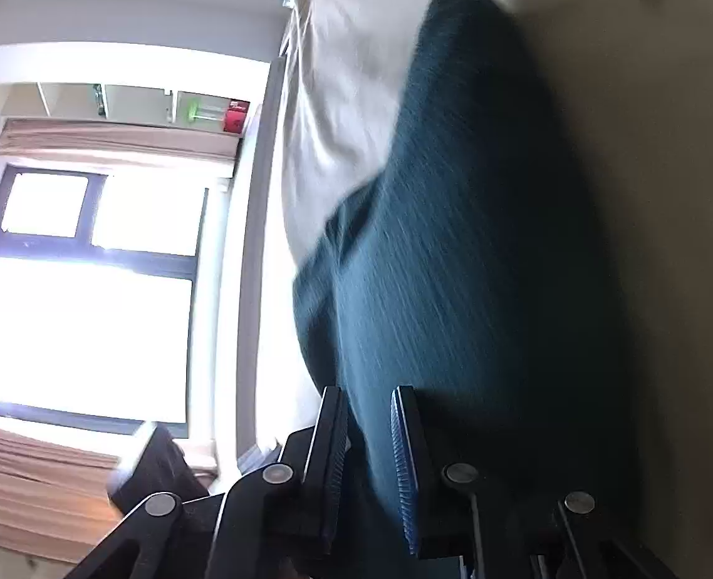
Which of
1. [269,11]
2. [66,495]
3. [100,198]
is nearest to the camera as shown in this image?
[66,495]

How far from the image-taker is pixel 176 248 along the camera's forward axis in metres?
2.597

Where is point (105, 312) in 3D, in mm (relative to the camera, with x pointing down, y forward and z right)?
(137, 2226, -1707)

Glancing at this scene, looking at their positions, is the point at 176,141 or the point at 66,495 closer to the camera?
the point at 66,495

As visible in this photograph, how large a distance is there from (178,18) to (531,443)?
98.81 inches

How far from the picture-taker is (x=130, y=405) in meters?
2.154

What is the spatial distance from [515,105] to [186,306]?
2715mm

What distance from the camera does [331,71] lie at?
1.192 feet

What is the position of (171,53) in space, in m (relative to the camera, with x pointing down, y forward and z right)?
(-1.321, 1.670, -1.027)

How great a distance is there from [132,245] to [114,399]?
109.1 cm

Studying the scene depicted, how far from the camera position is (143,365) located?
2277mm

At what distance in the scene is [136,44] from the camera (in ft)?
5.076

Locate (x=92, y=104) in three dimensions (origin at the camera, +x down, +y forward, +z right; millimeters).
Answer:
(-1394, 2118, -1953)

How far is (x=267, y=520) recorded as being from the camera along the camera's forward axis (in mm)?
61

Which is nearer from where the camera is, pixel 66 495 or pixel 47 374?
pixel 66 495

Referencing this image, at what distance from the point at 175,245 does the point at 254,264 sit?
1.485 meters

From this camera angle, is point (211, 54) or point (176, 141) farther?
point (176, 141)

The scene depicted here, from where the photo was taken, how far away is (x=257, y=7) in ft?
5.870

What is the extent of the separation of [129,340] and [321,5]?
244.4 centimetres

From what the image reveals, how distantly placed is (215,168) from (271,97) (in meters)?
1.069

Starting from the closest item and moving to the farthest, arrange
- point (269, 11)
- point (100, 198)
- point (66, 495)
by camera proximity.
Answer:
point (66, 495)
point (269, 11)
point (100, 198)

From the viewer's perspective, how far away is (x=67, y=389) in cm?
195.3

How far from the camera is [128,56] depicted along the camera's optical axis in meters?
1.609
